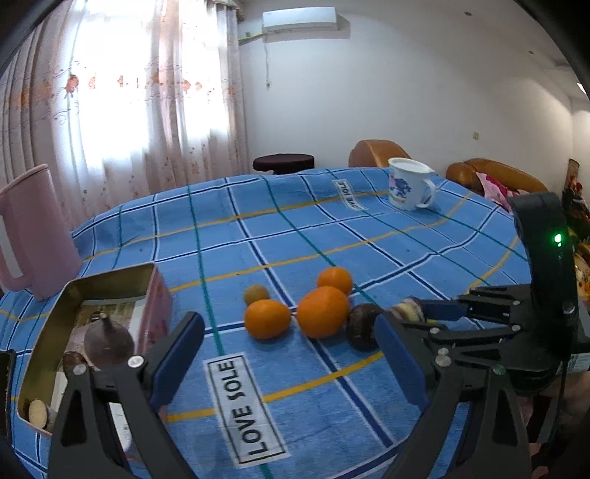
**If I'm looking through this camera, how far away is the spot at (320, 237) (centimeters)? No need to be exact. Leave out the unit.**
34

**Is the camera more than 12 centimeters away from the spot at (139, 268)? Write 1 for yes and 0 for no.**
1

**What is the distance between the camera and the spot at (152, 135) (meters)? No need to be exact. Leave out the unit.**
1.05

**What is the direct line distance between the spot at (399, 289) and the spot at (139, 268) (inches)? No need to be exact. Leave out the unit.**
11

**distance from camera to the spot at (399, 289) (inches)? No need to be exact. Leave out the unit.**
9

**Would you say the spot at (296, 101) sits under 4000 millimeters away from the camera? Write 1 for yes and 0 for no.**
1

